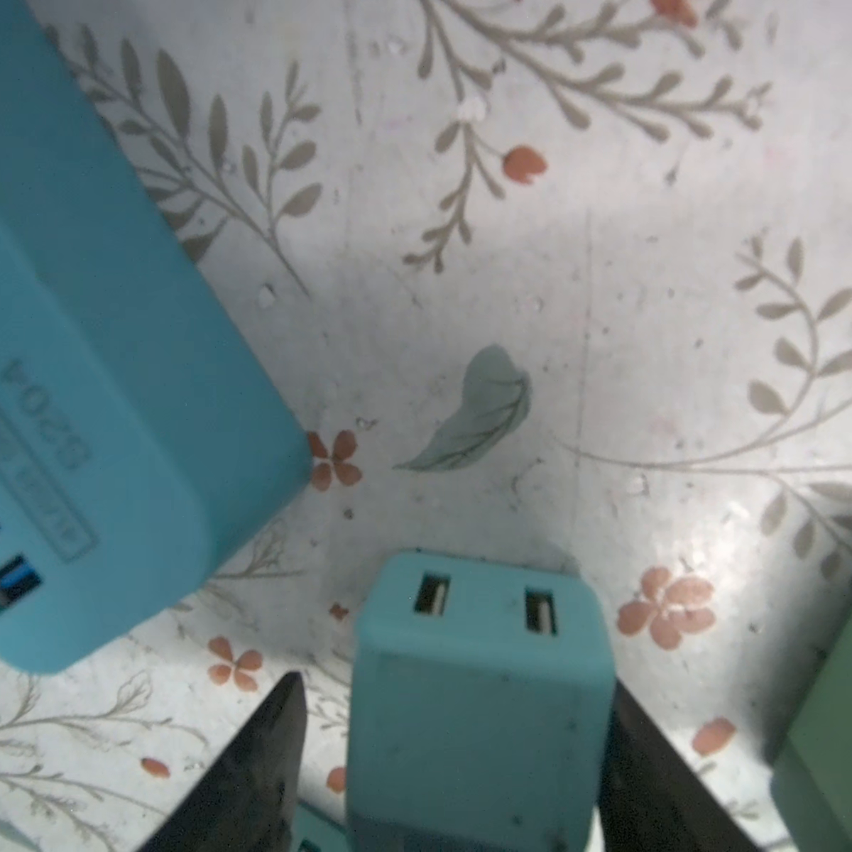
Increasing the gripper's distance from the teal power strip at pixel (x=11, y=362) requires a lateral move to the right.
If the teal plug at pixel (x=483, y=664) were picked up and set down at the teal power strip, it would have traveled across the image to the left.
The vertical direction in the picture that takes the teal plug to the teal power strip is up.
